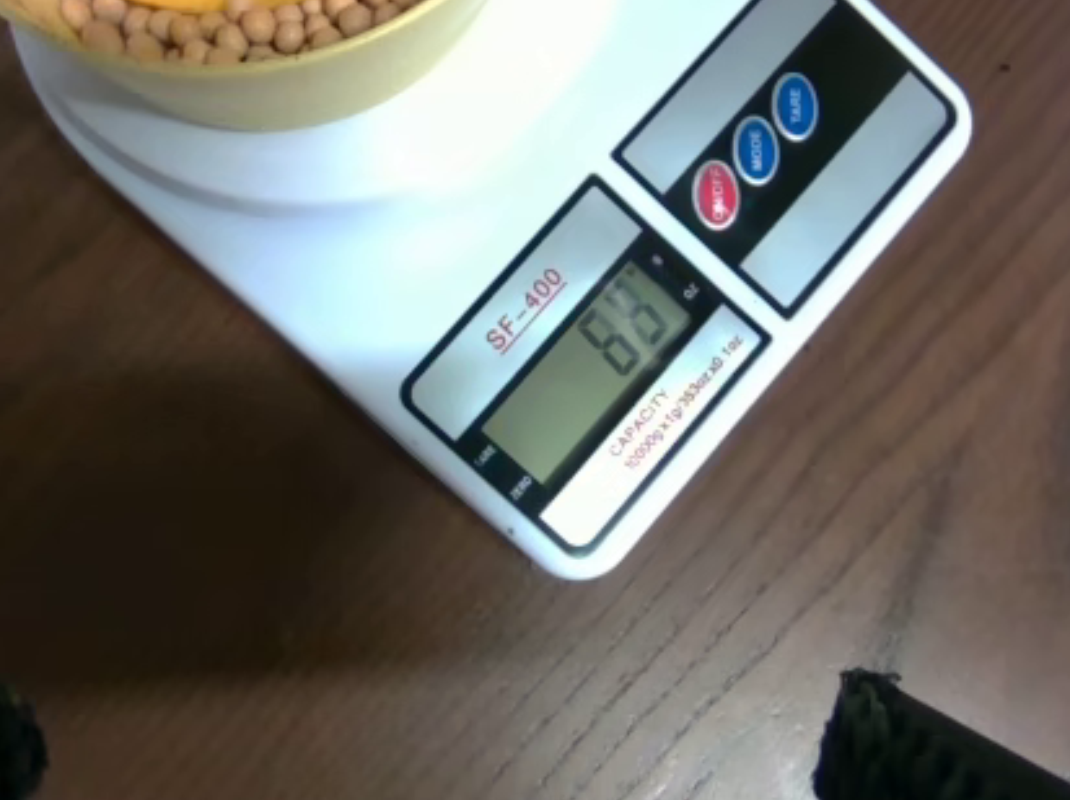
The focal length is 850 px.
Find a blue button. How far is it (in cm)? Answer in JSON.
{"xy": [796, 102], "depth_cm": 19.2}
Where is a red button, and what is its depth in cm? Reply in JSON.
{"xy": [716, 179], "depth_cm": 18.9}
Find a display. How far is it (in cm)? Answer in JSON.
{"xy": [594, 366], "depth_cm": 18.1}
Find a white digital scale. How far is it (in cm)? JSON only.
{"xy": [553, 249], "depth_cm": 18.3}
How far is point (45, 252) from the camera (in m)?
0.197
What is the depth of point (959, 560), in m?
0.189
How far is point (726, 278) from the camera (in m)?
0.187
